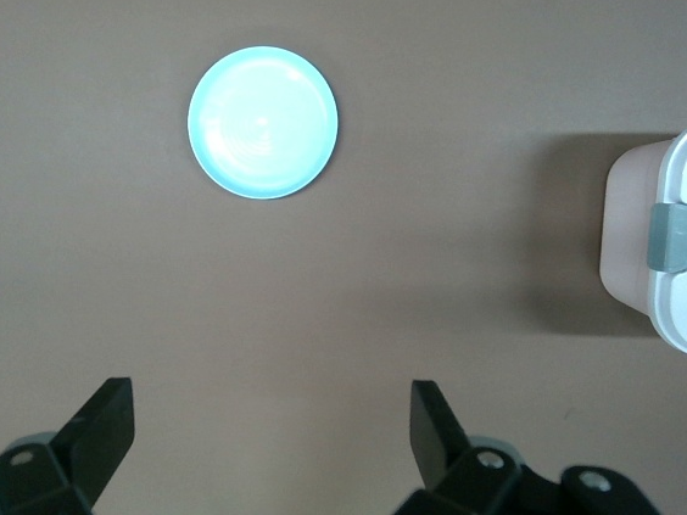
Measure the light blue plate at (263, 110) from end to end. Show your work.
True span ≈ 18.6 cm
Opposite edges: (262, 46), (262, 199)
Span in the image = 199 − 46 = 153 px
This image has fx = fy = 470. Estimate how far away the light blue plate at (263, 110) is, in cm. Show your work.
Depth = focal length × true span / span in the image = 470 × 18.6 / 153 = 57.1 cm
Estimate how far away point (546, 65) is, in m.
0.576
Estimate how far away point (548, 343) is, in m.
0.610
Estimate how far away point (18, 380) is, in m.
0.649
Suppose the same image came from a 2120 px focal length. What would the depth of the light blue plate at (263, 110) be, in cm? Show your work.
Depth = focal length × true span / span in the image = 2120 × 18.6 / 153 = 257.7 cm
